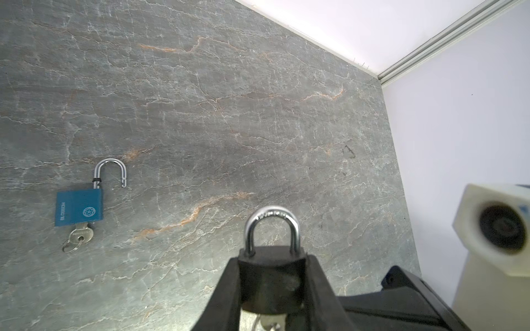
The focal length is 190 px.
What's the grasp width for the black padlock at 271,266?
1.2 inches
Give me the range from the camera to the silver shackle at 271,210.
3.3 inches
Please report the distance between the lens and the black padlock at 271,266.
3.2 inches
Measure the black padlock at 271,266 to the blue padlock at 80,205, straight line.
9.7 inches
